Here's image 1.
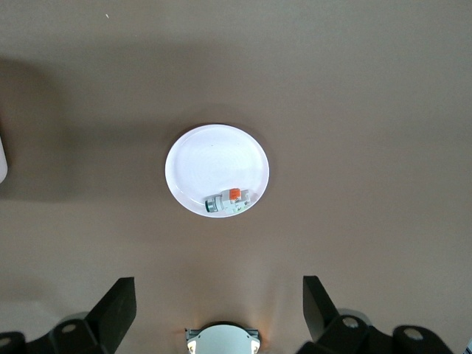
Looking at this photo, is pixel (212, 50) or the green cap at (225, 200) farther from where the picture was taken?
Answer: The green cap at (225, 200).
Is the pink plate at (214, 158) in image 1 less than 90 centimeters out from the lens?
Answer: Yes.
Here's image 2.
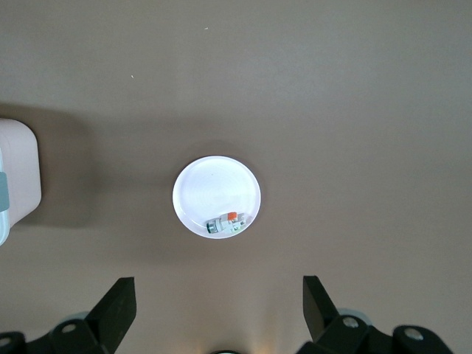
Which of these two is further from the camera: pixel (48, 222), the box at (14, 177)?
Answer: Pixel (48, 222).
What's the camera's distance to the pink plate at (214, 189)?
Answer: 60.9 centimeters.
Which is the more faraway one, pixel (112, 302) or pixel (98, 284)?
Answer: Pixel (98, 284).
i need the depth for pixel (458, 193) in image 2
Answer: 62.5 centimeters.
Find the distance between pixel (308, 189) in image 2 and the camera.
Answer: 61.7 centimeters.
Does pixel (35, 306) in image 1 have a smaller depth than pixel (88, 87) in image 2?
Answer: No.
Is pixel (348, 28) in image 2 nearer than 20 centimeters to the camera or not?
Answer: No.
